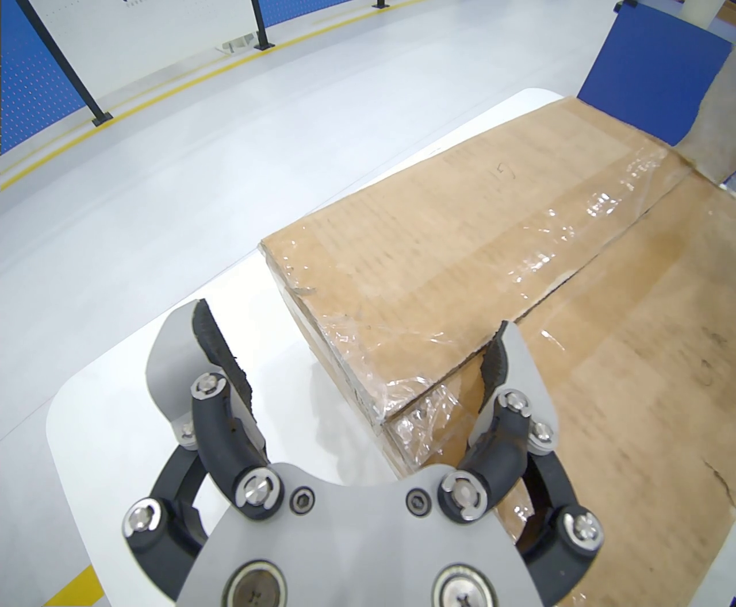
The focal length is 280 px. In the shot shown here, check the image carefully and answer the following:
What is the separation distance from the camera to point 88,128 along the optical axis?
1.781 metres

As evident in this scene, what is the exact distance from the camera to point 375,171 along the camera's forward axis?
1470 mm

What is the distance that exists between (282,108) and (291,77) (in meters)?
0.451

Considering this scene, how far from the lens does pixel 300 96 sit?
6.146ft

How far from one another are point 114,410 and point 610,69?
47.96 inches

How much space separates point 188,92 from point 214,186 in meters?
1.235

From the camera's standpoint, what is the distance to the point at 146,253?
4.074 feet

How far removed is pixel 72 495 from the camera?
0.229 meters

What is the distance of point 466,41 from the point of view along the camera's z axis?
7.415 ft

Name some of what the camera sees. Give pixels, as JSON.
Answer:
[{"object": "box", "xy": [460, 259]}]

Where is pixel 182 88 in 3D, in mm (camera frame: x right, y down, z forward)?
(-1347, -1714, 2004)

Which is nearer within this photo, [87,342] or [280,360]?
[280,360]

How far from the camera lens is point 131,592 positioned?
0.197 metres

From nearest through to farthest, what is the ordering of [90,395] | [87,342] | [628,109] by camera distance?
1. [90,395]
2. [628,109]
3. [87,342]

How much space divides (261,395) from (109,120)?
8.913 ft

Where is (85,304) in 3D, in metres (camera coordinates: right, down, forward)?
(-1.166, -0.027, 1.123)

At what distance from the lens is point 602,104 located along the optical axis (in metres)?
0.693

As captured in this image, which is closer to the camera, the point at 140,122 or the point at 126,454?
the point at 126,454
